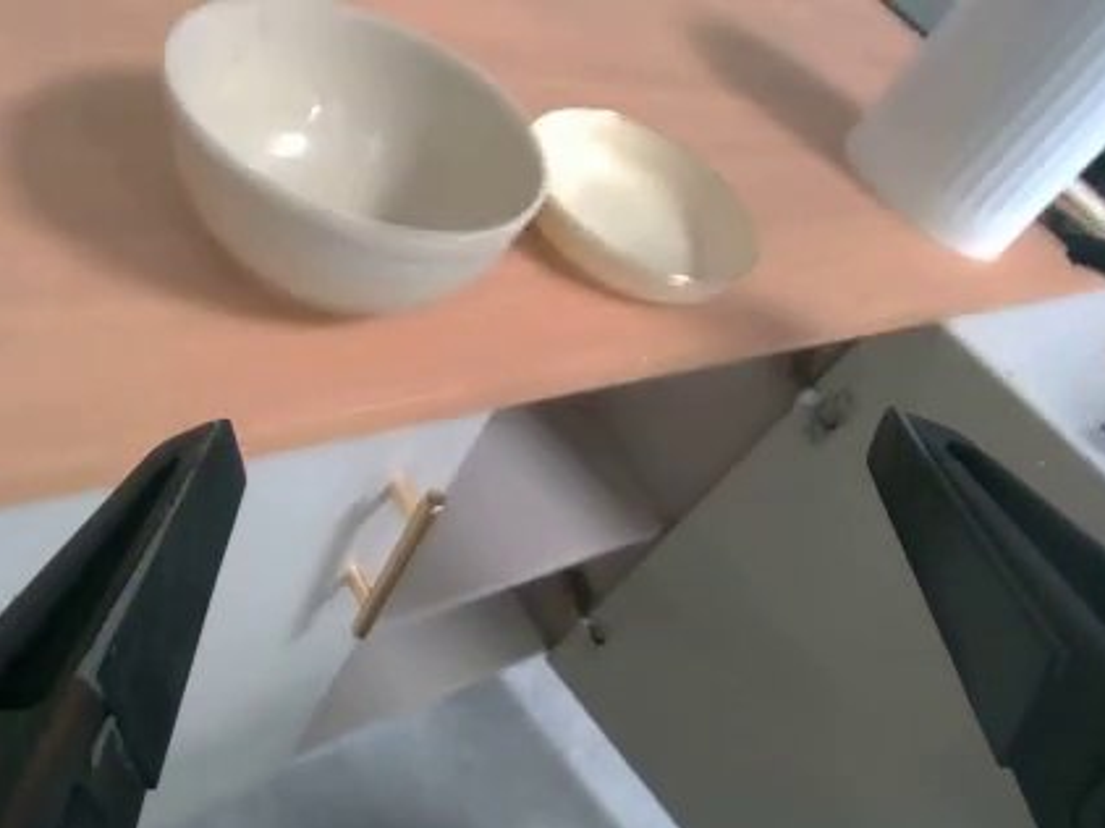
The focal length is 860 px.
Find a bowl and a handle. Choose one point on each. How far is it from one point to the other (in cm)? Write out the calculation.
Bowl: pixel (357, 155), depth ≈ 36.1 cm
Handle: pixel (422, 509), depth ≈ 41.3 cm
Gap in the image plane ≈ 15.3 cm
Depth gap = 41.3 − 36.1 = 5.2 cm
Distance = √(gap in the image plane² + depth gap²) = √(15.3² + 5.2²) = 16.2 cm
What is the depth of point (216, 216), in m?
0.282
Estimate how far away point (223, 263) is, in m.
0.300
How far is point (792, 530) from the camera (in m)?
0.748
